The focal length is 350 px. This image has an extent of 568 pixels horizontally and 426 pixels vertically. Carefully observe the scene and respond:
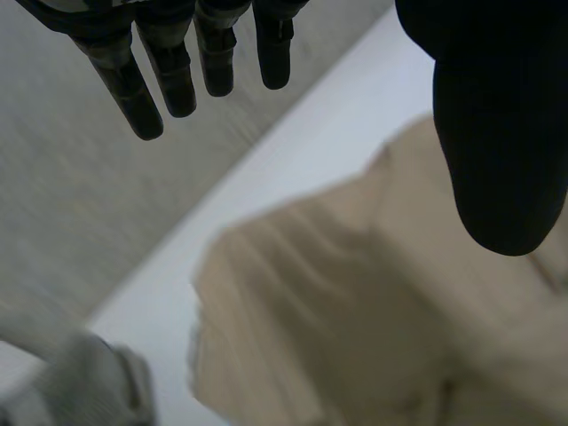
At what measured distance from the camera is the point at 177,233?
0.665 metres

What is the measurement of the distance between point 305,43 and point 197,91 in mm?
252

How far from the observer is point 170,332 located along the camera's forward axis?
1.409ft

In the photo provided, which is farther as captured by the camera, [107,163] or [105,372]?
[107,163]

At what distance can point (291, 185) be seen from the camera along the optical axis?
490 millimetres

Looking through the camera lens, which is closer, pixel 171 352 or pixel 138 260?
pixel 171 352

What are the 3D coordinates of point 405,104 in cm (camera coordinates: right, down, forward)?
(15.2, -14.1, 43.9)

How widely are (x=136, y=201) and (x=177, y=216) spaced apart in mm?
83

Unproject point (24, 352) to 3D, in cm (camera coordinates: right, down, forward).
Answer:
(-45.2, 23.8, 60.0)

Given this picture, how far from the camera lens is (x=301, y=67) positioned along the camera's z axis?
28.53 inches

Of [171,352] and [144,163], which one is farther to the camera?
[144,163]

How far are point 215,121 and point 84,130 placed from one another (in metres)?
0.225

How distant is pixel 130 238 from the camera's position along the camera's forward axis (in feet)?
2.150

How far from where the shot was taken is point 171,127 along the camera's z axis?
2.102 feet

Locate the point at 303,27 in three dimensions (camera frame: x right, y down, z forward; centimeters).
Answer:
(3.9, -38.4, 70.6)

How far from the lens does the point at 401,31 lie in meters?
0.630

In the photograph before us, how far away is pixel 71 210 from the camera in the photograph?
60.1 centimetres

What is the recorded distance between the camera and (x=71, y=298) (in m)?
0.634

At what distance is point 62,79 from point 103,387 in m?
0.485

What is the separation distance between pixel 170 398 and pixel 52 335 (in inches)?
16.96

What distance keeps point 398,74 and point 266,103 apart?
0.939ft
